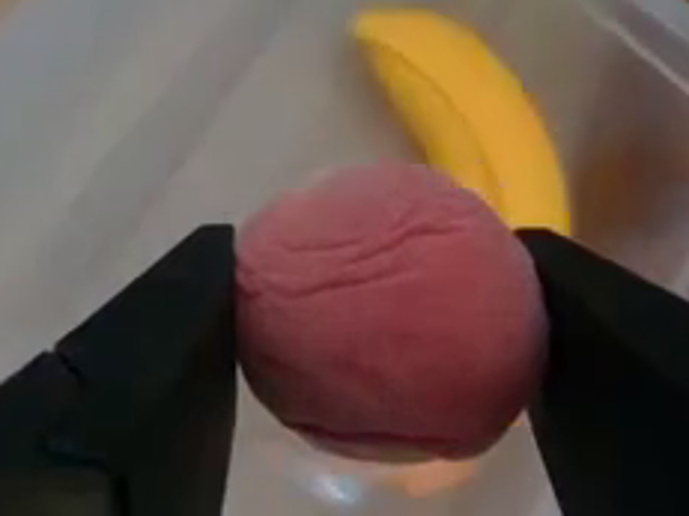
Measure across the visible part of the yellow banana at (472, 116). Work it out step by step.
True size ≈ 3.1 cm
Endpoints: (424, 149), (521, 85)
Apparent size = sqrt((521 - 424)^2 + (149 - 85)^2) = 116 px
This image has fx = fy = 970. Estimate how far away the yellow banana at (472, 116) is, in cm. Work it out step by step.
Depth = focal length * true size / apparent size = 970 * 3.1 / 116 = 25.9 cm
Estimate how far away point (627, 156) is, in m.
0.29
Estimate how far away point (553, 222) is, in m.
0.25
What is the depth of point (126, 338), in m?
0.08
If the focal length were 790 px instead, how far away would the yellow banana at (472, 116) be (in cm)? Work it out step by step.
Depth = focal length * true size / apparent size = 790 * 3.1 / 116 = 21.1 cm
